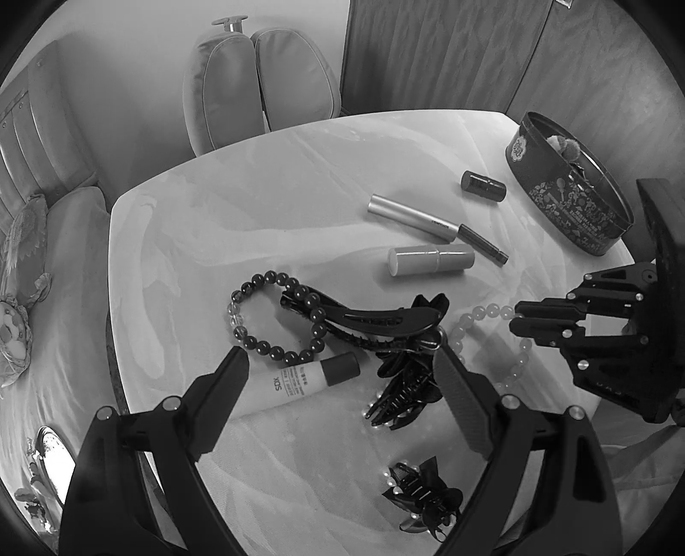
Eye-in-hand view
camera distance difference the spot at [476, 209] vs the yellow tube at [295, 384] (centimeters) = 11.1
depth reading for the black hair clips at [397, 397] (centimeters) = 13.9
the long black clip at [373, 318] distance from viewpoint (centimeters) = 15.9
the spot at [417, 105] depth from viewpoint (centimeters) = 69.5
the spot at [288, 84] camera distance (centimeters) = 54.4
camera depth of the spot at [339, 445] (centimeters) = 14.5
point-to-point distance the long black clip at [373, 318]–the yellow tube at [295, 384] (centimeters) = 6.2
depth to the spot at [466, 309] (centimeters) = 19.8
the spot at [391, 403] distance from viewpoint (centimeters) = 14.0
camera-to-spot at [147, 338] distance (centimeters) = 16.1
